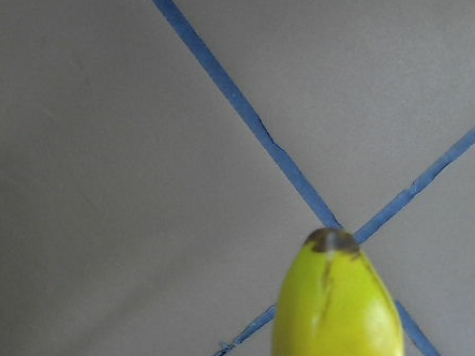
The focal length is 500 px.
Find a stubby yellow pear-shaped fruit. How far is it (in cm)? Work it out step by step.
Pixel: (337, 335)
Edges: (275, 321), (401, 328)
Span in pixels = √((401 - 275)² + (328 - 321)²) = 126 px
Physical span ≈ 3.5 cm
Depth = focal length × physical span / span in pixels = 500 × 3.5 / 126 = 13.9 cm
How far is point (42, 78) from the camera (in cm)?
29.8
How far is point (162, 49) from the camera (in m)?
0.31
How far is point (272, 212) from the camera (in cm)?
33.7
